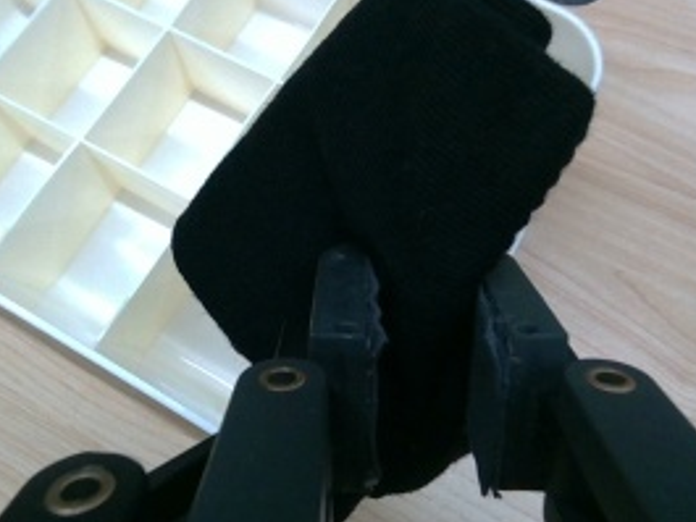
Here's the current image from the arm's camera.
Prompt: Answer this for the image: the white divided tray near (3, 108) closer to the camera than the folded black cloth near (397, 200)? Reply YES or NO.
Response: NO

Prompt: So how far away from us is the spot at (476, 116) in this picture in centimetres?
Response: 8.9

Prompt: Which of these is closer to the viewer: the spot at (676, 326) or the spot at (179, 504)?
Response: spot at (179, 504)

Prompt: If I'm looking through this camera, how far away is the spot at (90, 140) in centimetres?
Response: 24.2

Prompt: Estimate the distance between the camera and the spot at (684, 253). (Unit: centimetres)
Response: 27.0

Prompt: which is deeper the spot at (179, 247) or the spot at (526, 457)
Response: spot at (179, 247)

